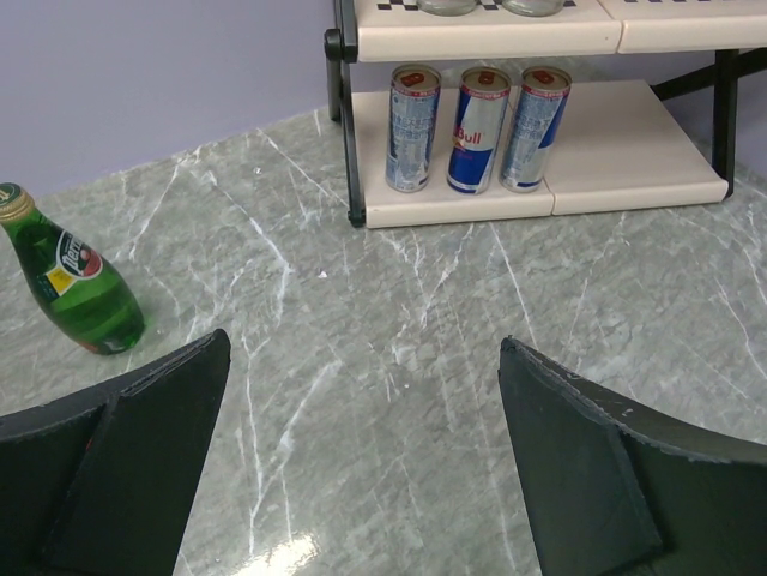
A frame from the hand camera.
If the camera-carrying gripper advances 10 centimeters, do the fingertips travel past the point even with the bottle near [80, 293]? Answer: no
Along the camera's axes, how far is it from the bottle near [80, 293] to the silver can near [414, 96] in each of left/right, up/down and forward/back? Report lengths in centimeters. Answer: right 28.4, up 19.5, forward 7.7
